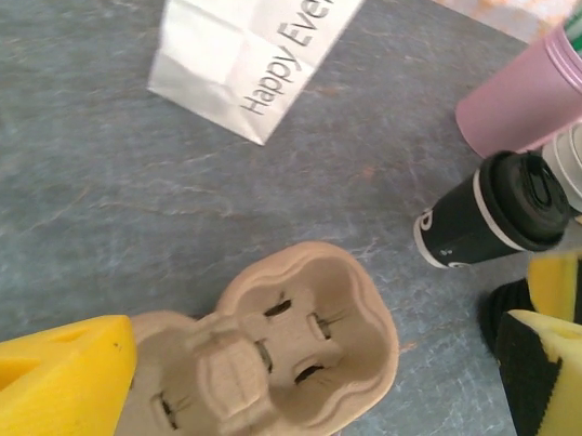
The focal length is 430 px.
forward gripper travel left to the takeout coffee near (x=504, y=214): 21 centimeters
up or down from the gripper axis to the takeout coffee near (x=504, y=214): down
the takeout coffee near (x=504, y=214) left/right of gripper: right
